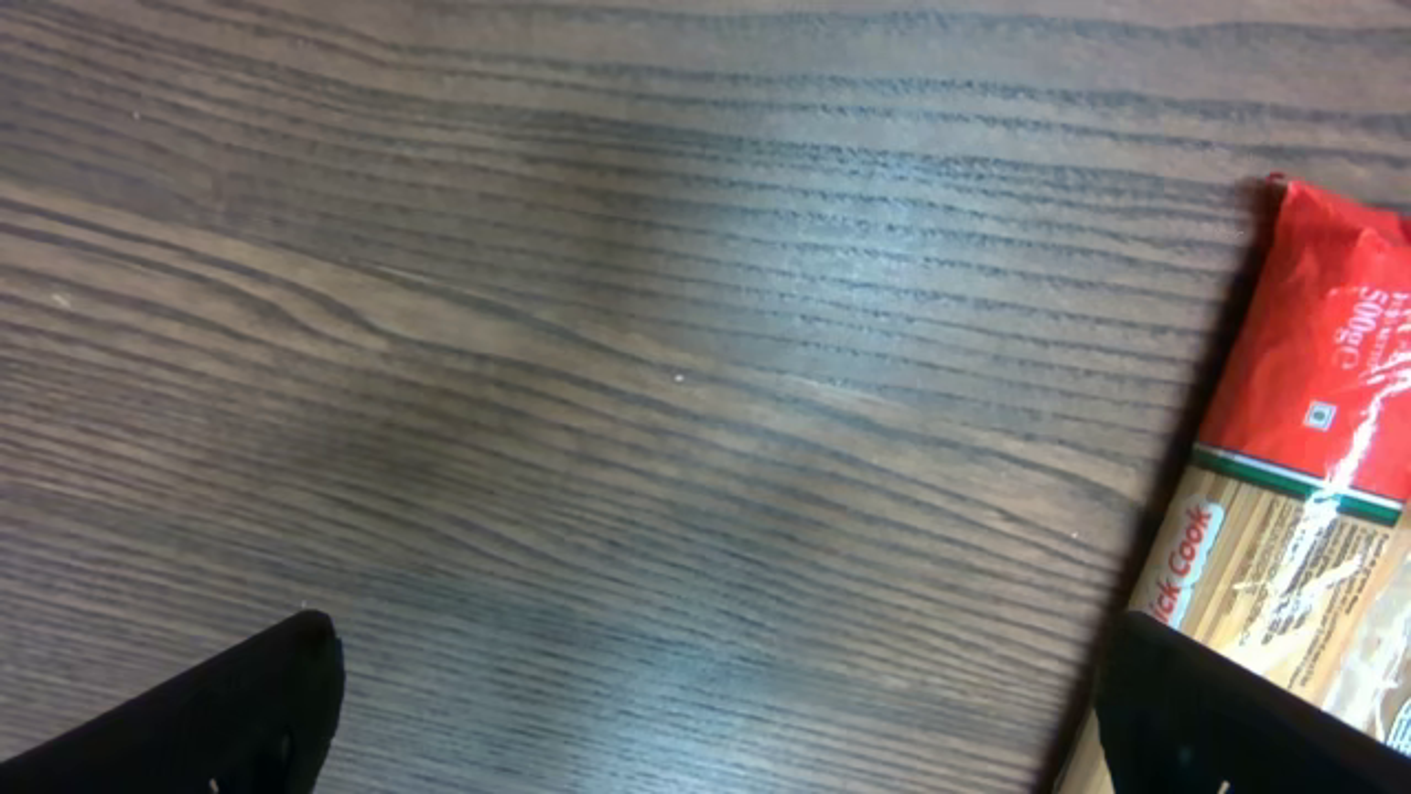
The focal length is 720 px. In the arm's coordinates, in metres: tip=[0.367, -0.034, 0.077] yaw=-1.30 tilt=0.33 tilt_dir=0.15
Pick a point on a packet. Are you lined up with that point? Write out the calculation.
Packet: at (1275, 574)
Spot straight below the gripper: (691, 489)
Gap right in the image ≈ 0.136 m
Gap up in the image ≈ -0.014 m
Image right, in the arm's axes = (cos(yaw), sin(yaw)) = (cos(-1.30), sin(-1.30)) = (0.267, -0.964)
Image up, in the arm's axes = (-sin(yaw), cos(yaw)) = (0.964, 0.267)
Move = gap right * image right + gap up * image up = 0.136 * (0.267, -0.964) + (-0.014) * (0.964, 0.267) = (0.023, -0.135) m
New position = tip + move = (0.367, -0.034) + (0.023, -0.135) = (0.390, -0.169) m
Distance to move = sqrt(0.023^2 + (-0.135)^2) = 0.137 m
Lined up (within 0.02 m)? 0.137 >= 0.02, so no
